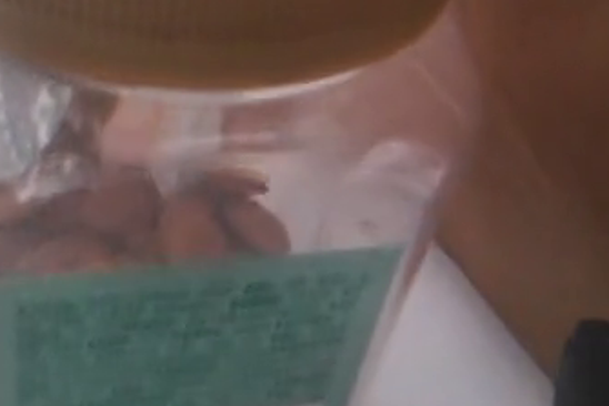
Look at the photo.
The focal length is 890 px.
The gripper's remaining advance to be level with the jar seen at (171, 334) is 0.012 m.
